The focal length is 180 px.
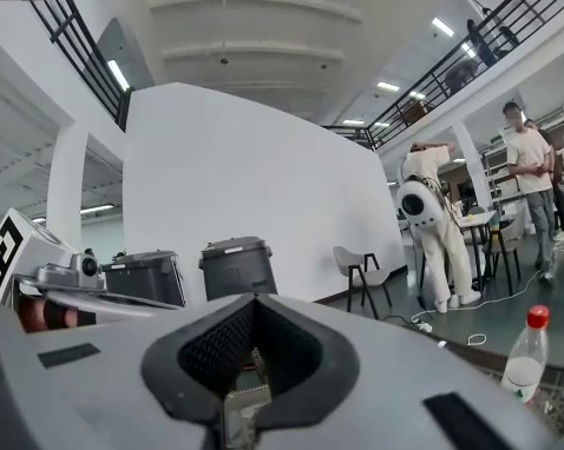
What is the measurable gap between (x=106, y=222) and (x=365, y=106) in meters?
9.373

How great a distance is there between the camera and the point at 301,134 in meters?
2.334

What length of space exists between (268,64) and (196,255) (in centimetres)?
547.5

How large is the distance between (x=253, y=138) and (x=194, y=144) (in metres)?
0.758

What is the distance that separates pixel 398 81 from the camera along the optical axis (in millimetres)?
4663

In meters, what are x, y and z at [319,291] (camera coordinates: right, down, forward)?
(0.479, 0.848, 2.237)

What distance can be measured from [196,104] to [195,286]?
234.8cm

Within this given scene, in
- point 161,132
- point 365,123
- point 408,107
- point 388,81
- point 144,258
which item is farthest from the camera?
point 365,123

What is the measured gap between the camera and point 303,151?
231.1cm

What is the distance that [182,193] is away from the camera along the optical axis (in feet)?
5.882

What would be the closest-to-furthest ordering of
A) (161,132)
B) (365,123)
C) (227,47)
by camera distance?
(161,132) → (227,47) → (365,123)

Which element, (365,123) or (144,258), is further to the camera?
(365,123)

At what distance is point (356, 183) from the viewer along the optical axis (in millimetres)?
2556

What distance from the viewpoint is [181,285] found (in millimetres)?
1379

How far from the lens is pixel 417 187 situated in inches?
47.83

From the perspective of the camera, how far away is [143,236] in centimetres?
163.4

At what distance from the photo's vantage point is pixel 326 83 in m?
5.146

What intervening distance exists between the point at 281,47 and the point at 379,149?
12.973ft

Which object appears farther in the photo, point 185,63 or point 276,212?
point 185,63

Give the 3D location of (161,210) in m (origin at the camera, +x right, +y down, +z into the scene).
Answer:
(-1.342, -0.141, 1.711)

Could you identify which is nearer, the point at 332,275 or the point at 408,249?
the point at 332,275

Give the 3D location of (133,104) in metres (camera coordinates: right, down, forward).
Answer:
(-2.076, -1.694, 1.660)

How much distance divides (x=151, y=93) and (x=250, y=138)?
1687 mm
